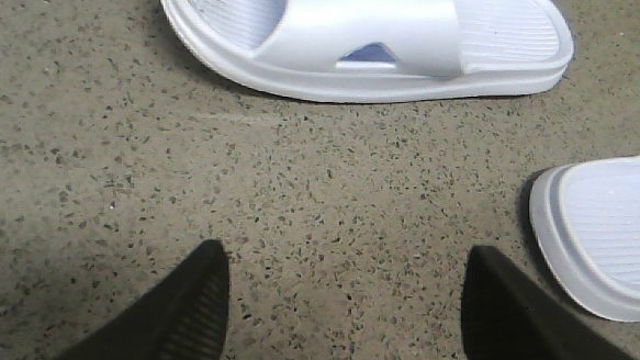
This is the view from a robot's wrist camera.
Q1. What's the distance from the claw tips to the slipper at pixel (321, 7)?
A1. The gap is 136 millimeters.

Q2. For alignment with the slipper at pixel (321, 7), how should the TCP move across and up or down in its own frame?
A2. Move the gripper 11 millimeters left and 40 millimeters up.

